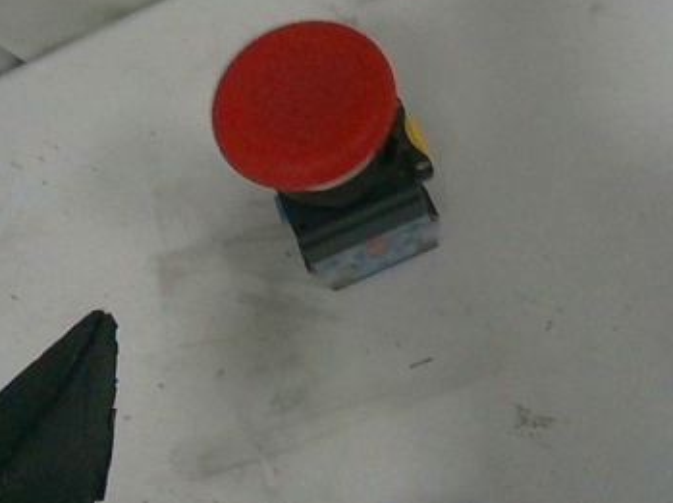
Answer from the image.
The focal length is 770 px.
How far does the red button @ <307, 108> sit from the gripper fingertips? Answer in a sentence.
=> The red button @ <307, 108> is 63 mm away.
